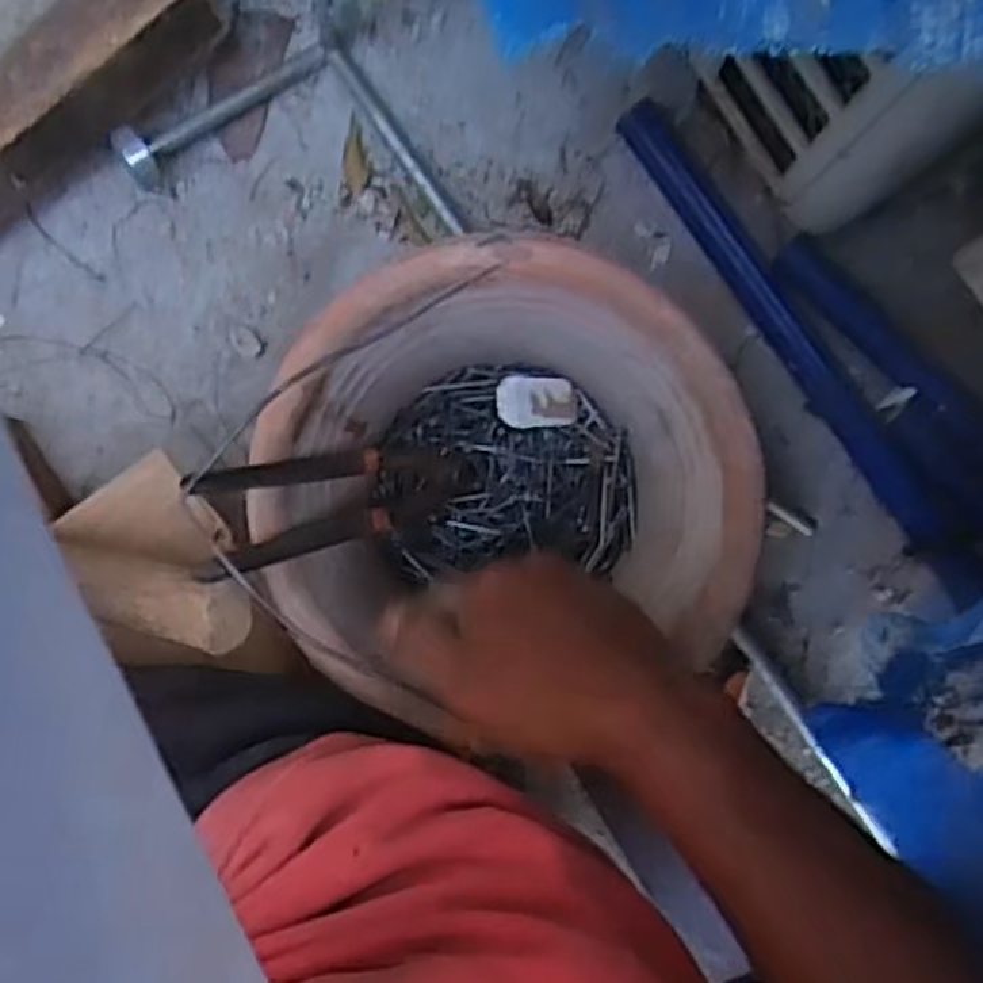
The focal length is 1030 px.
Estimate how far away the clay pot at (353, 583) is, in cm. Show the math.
Edges: (245, 496), (765, 496)
Physical span ≈ 28.8 cm
Span in pixels = 765 − 245 = 520 px
Distance = focal length × physical span / span in pixels = 1030 × 28.8 / 520 = 57.0 cm
